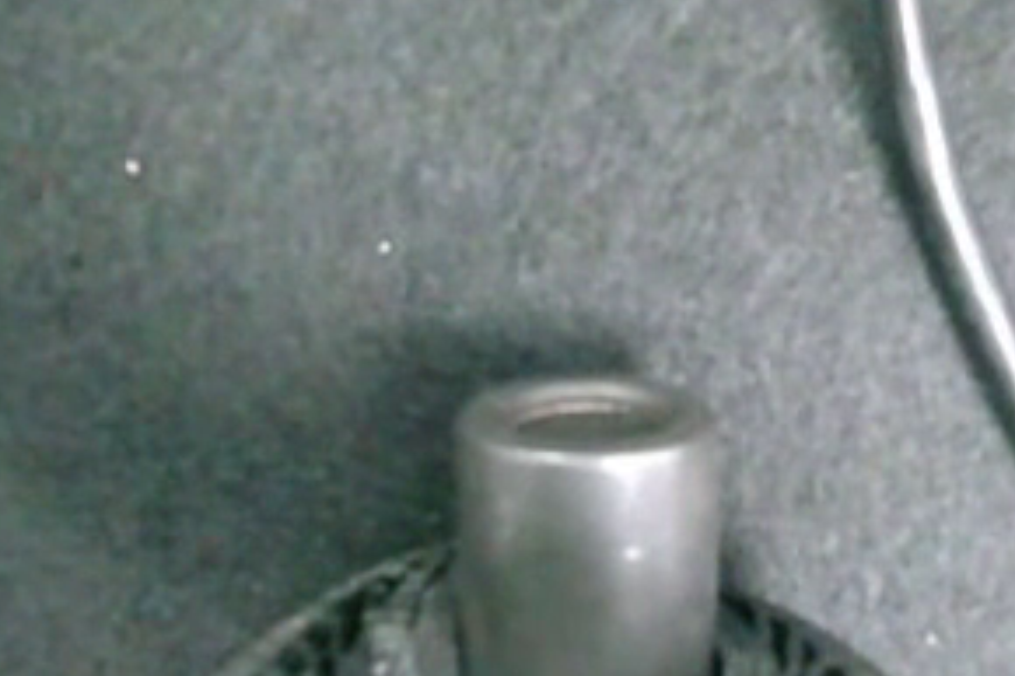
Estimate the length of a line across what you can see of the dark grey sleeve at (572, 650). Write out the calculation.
Physical size ≈ 1.8 cm
Opposite edges: (464, 646), (716, 656)
Apparent size = √((716 − 464)² + (656 − 646)²) = 252 px
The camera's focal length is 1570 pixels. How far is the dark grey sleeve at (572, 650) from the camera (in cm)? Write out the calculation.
Depth = focal length × physical size ÷ apparent size = 1570 × 1.8 ÷ 252 = 11.2 cm
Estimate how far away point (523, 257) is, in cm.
12.4
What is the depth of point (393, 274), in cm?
12.5
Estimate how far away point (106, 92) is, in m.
0.124
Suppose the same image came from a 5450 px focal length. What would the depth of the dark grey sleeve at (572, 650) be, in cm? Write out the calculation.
Depth = focal length × physical size ÷ apparent size = 5450 × 1.8 ÷ 252 = 38.9 cm
